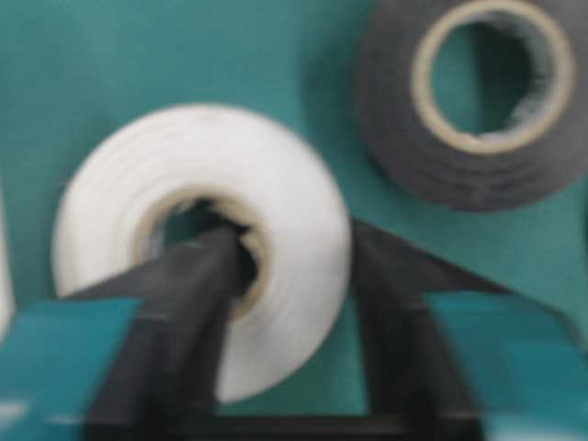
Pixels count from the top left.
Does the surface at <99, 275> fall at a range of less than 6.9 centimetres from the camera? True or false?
False
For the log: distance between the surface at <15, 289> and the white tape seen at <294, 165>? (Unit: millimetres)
95 millimetres
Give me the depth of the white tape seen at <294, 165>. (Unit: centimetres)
13 centimetres
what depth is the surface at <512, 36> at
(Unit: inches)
6 inches
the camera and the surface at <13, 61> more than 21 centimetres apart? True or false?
False
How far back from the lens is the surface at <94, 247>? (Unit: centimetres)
14 centimetres
